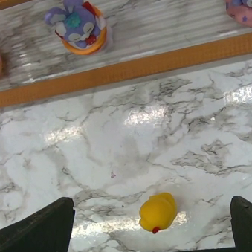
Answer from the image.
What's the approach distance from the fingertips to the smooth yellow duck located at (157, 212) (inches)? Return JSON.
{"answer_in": 3.4}
